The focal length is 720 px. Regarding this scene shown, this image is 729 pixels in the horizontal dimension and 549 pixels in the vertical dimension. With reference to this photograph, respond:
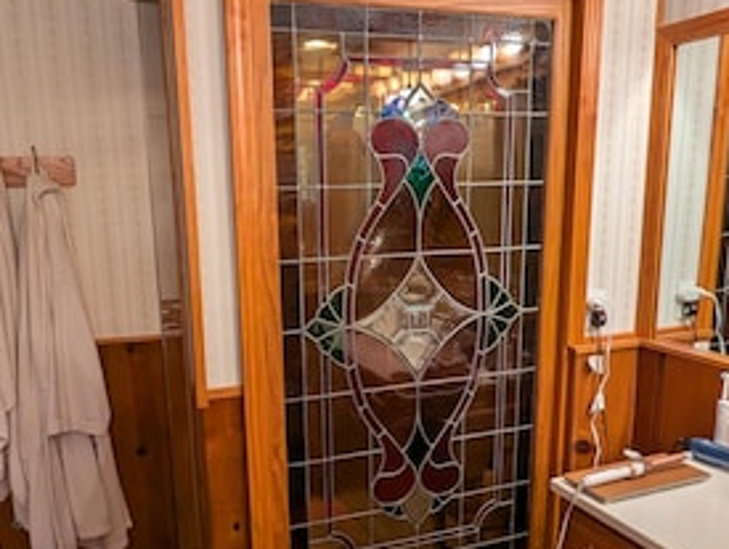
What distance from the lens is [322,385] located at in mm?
1970

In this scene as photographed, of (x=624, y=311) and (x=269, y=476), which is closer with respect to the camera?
(x=269, y=476)

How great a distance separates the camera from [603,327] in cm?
227

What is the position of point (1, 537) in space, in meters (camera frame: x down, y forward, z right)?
(0.94, 2.41, -1.29)

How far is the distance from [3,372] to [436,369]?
1361mm

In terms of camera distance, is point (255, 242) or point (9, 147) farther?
point (9, 147)

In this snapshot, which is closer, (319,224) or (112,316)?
(319,224)

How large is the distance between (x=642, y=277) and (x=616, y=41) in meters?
0.70

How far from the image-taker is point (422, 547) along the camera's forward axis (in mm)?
2155

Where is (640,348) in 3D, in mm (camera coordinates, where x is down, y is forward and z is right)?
(250, 2322, 870)

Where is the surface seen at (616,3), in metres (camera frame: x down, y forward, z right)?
(-0.75, 2.19, 0.71)

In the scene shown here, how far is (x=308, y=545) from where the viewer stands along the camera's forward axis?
6.54 feet

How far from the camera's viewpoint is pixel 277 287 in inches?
73.2

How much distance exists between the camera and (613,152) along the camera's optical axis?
7.29 ft

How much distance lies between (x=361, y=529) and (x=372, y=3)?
4.73 ft

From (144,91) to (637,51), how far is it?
61.3 inches

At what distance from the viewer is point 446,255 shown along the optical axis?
2077 mm

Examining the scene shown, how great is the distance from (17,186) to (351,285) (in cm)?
119

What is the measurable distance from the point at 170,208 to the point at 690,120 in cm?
152

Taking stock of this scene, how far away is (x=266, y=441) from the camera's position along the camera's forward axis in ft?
6.12

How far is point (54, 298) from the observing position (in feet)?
7.52
